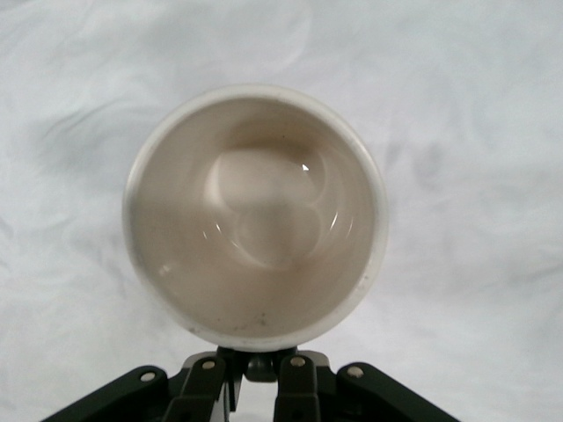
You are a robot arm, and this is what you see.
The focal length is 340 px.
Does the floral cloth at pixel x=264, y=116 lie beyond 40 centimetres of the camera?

I can't answer that: there isn't a floral cloth in the photo.

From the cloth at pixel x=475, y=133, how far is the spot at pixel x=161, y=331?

Best guess: 34.0 centimetres.

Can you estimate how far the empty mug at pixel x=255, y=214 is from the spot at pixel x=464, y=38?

Around 22.0 centimetres, point to point.

